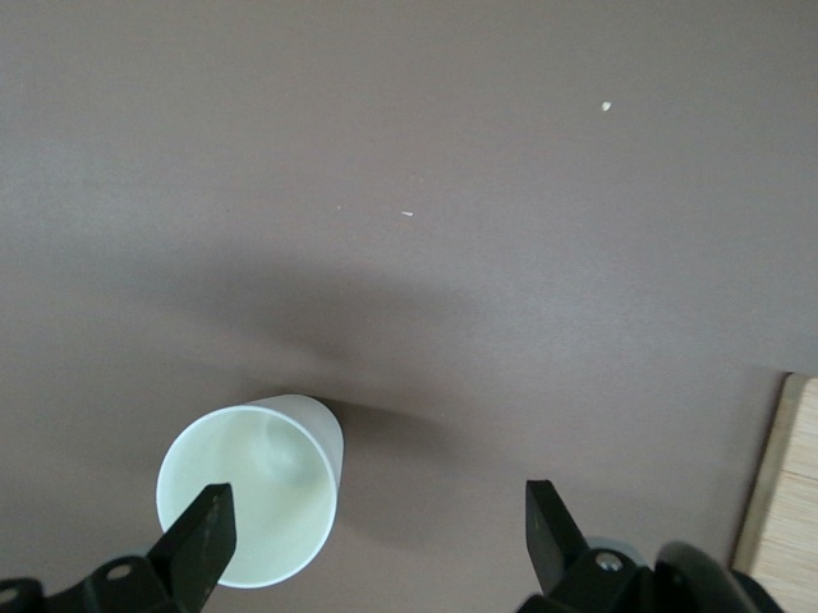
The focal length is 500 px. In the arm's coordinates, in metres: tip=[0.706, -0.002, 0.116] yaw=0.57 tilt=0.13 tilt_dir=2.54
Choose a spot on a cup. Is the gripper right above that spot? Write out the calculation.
Cup: at (276, 447)
Spot straight below the gripper: (401, 414)
Error right in the picture ≈ -0.073 m
Error up in the picture ≈ -0.020 m
Picture right, in the arm's axes = (cos(yaw), sin(yaw)) = (cos(0.57), sin(0.57)) = (0.842, 0.540)
Picture up, in the arm's axes = (-sin(yaw), cos(yaw)) = (-0.540, 0.842)
Move = error right × picture right + error up × picture up = -0.073 × (0.842, 0.540) + (-0.020) × (-0.540, 0.842) = (-0.051, -0.056) m
Target = tip + move = (0.706, -0.002) + (-0.051, -0.056) = (0.655, -0.058) m
Distance to move = √((-0.051)² + (-0.056)²) = 0.076 m
Lined up (within 0.02 m)? 0.076 ≥ 0.02, so no
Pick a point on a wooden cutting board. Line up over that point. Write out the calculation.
Wooden cutting board: at (776, 549)
Spot straight below the gripper: (401, 414)
Error right in the picture ≈ 0.198 m
Error up in the picture ≈ -0.070 m
Picture right, in the arm's axes = (cos(yaw), sin(yaw)) = (cos(0.57), sin(0.57)) = (0.842, 0.540)
Picture up, in the arm's axes = (-sin(yaw), cos(yaw)) = (-0.540, 0.842)
Move = error right × picture right + error up × picture up = 0.198 × (0.842, 0.540) + (-0.070) × (-0.540, 0.842) = (0.205, 0.048) m
Target = tip + move = (0.706, -0.002) + (0.205, 0.048) = (0.911, 0.046) m
Distance to move = √(0.205² + 0.048²) = 0.211 m
Lined up before the move (within 0.02 m)? 0.211 ≥ 0.02, so no
